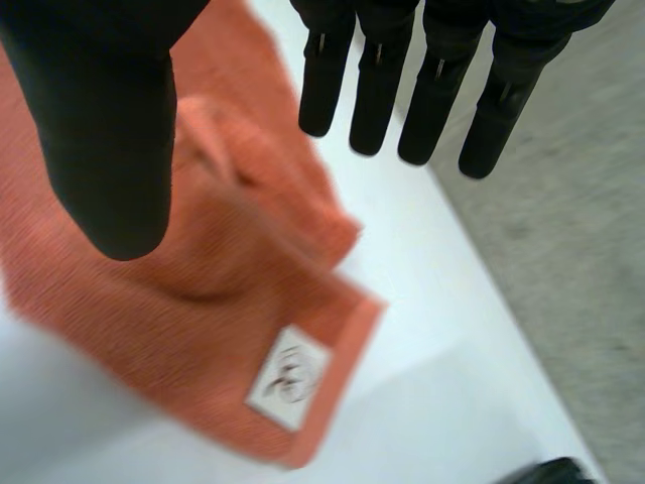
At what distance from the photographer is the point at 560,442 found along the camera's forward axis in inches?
20.11

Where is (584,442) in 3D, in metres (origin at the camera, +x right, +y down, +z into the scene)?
(0.386, 0.296, 0.572)

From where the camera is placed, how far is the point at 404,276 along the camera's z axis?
42.6 centimetres

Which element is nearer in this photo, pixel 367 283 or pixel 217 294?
pixel 217 294

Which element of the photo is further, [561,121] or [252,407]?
[561,121]

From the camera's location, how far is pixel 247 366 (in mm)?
232

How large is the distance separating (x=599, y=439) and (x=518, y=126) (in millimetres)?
465

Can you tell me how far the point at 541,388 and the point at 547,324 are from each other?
9.5 cm

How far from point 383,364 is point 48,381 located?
23.8 cm

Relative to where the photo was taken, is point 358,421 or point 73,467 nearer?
point 73,467

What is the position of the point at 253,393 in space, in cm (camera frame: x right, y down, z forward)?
(-3.8, 9.0, 22.9)

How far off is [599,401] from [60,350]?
2.176 ft

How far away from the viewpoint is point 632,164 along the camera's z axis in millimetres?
512

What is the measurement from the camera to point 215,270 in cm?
23.5

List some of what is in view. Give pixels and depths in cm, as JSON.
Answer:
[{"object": "white label", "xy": [287, 378], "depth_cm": 24.8}]

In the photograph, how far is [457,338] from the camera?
17.25 inches

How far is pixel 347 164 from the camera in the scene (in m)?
0.46

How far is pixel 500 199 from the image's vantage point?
61.5 cm
